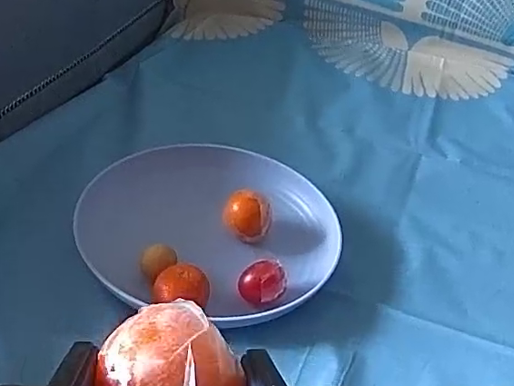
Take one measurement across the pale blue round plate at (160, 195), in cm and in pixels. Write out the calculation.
Real size ≈ 19.7 cm
Edges: (77, 203), (337, 262)
Size in the image = √((337 - 77)² + (262 - 203)²) = 267 px
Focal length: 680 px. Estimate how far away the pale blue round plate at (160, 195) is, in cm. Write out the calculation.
Distance from the camera = focal length × real size / size in the image = 680 × 19.7 / 267 = 50.2 cm
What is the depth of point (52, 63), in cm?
64.0
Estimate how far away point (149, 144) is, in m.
0.621
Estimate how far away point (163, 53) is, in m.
0.766
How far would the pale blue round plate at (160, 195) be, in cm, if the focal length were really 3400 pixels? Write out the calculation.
Distance from the camera = focal length × real size / size in the image = 3400 × 19.7 / 267 = 250.9 cm
